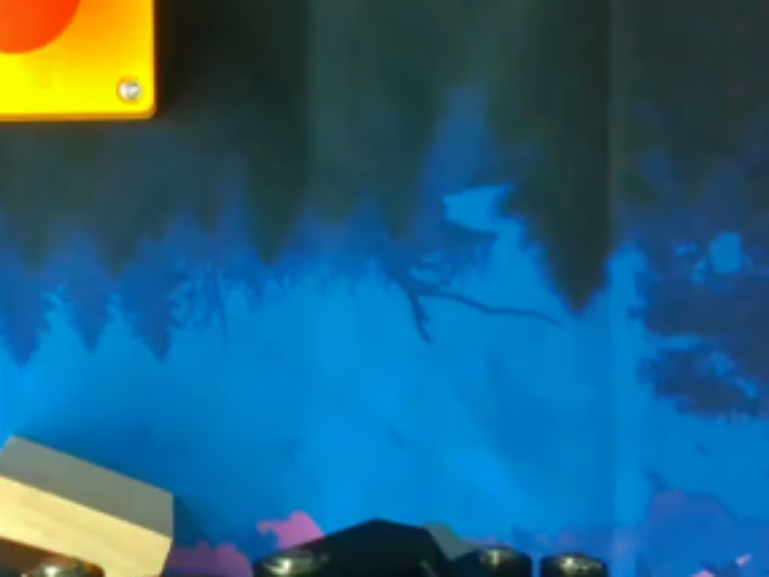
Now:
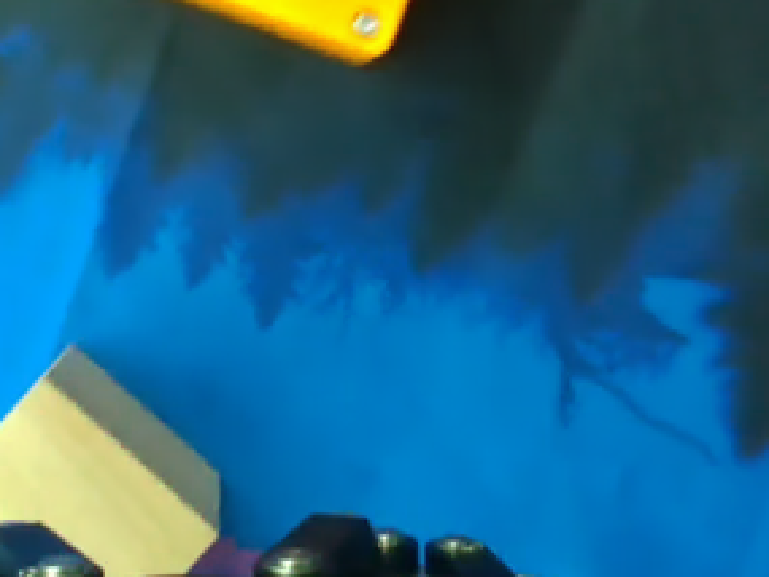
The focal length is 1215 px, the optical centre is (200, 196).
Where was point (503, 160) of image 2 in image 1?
[297, 150]
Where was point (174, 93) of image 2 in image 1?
[16, 198]
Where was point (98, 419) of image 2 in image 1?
[45, 482]
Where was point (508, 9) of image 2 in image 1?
[253, 31]
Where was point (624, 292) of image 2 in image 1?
[431, 215]
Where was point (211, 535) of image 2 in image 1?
[168, 544]
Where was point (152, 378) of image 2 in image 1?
[88, 435]
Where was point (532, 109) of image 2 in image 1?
[303, 101]
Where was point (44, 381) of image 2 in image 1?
out of view
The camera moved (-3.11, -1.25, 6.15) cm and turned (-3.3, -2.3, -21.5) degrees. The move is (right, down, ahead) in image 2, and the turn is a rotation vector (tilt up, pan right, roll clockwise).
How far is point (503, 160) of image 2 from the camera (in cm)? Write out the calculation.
Match in image 1: (297, 150)
Lens distortion: small
Corrected for the turn = (297, 150) rotated by (3.3, 2.3, 21.5) degrees = (369, 129)
Shift in x = 369 − 503 = -134 px
Pixels from centre = 369 − 200 = 169 px
Depth = (focal length × move right − pixels from centre × move ahead) ÷ shift = (1215 × (-3.11) − 169 × 6.15) ÷ (-134) = (-3778.65 − 1039.35) ÷ (-134) = -4818 ÷ (-134) = 36.0 cm
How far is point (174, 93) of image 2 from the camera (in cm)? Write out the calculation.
Match in image 1: (16, 198)
Lens distortion: small
Corrected for the turn = (16, 198) rotated by (3.3, 2.3, 21.5) degrees = (89, 71)
Shift in x = 89 − 174 = -85 px
Pixels from centre = 89 − 200 = -111 px
Depth = (focal length × move right − pixels from centre × move ahead) ÷ shift = (1215 × (-3.11) − (-111) × 6.15) ÷ (-85) = (-3778.65 − (-682.65)) ÷ (-85) = -3096 ÷ (-85) = 36.4 cm
